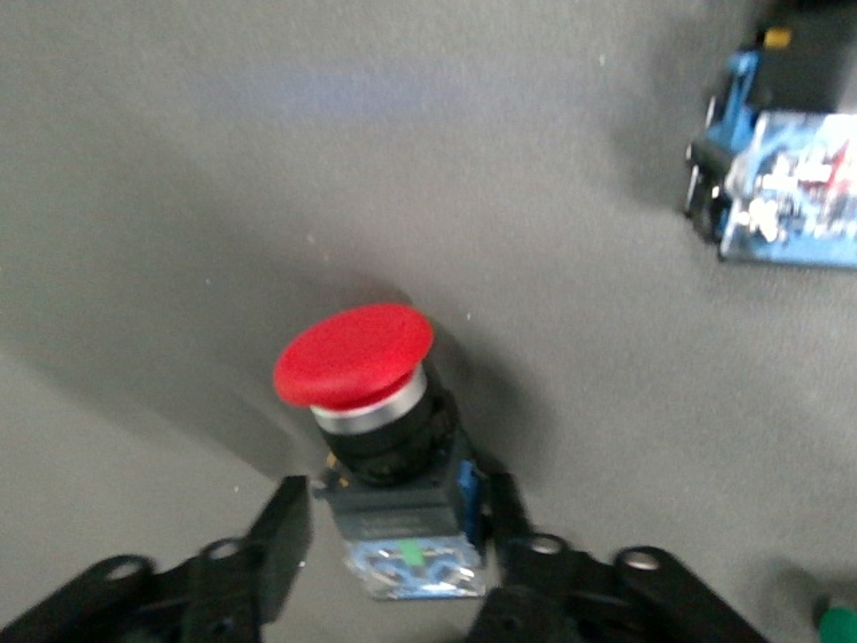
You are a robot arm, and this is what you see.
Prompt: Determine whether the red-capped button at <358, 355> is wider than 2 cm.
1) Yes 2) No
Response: 1)

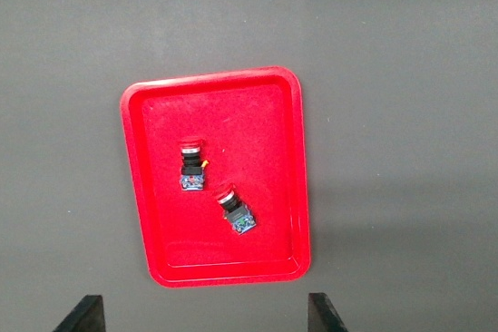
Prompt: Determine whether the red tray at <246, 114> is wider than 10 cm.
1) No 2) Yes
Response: 2)

